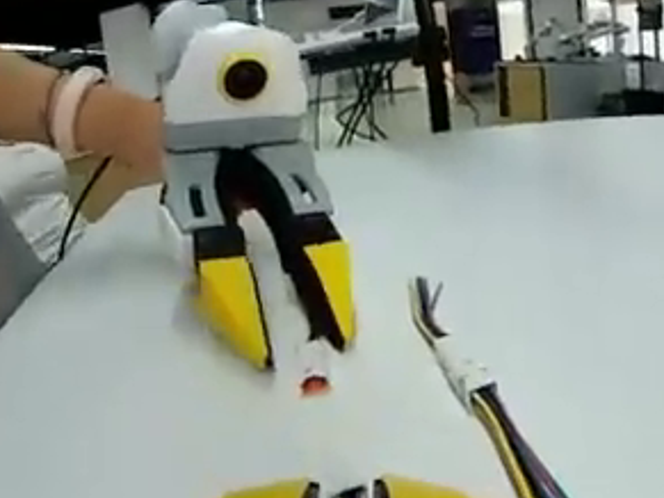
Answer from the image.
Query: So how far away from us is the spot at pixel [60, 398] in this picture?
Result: 7.2 inches
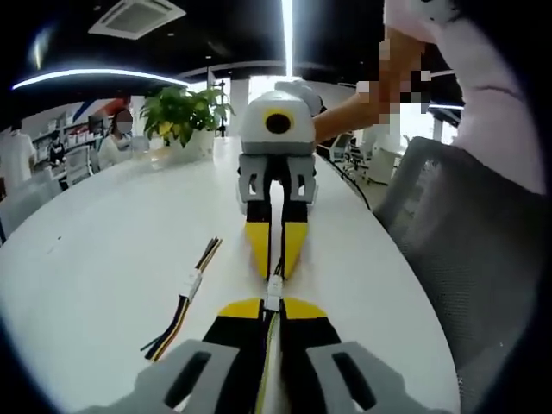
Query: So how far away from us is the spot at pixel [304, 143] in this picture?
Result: 7.0 inches
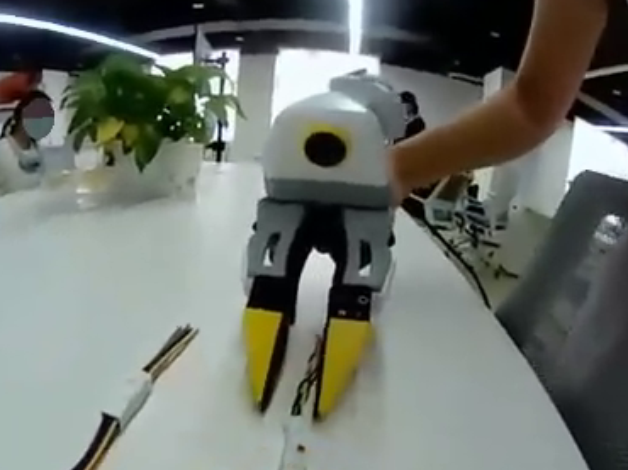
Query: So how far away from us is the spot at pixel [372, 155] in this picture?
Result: 8.0 inches
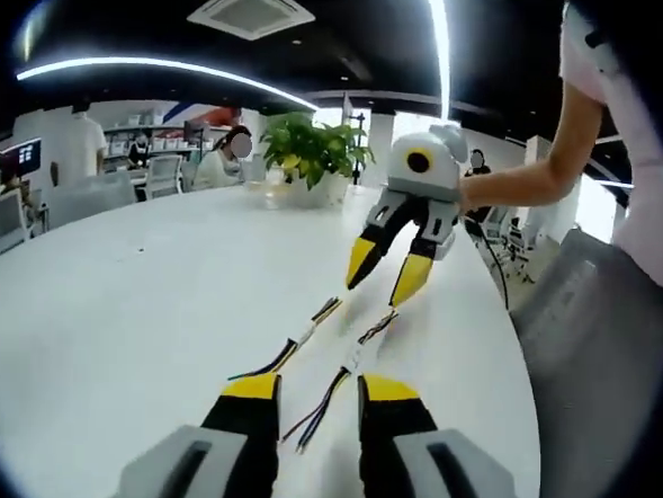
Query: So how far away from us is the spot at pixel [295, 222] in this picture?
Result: 23.0 inches
